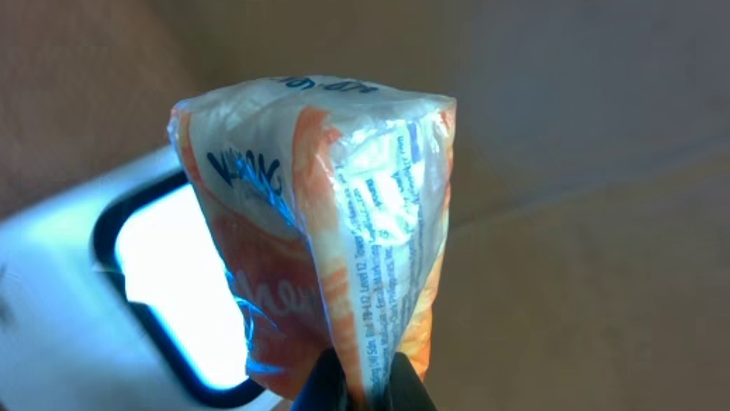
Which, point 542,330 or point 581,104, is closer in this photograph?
point 581,104

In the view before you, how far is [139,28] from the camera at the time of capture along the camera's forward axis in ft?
0.73

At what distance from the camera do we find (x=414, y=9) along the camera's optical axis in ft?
0.65

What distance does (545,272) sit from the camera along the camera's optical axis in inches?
8.47

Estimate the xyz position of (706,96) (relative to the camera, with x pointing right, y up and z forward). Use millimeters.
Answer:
(120, 38, 155)

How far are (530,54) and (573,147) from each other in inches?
1.64

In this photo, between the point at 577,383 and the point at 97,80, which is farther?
the point at 577,383

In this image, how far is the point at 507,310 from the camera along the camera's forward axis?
23.4cm

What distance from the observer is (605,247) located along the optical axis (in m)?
0.20

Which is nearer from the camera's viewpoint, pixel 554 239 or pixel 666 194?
pixel 666 194

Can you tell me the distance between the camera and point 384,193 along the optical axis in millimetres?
72

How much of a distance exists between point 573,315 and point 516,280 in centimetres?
3.1

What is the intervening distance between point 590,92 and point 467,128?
0.05 m

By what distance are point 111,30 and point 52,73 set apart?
0.126 ft

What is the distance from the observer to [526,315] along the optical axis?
230 millimetres

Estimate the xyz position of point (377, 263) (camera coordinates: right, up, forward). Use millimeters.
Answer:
(2, -9, 74)

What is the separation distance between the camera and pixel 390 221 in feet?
0.24
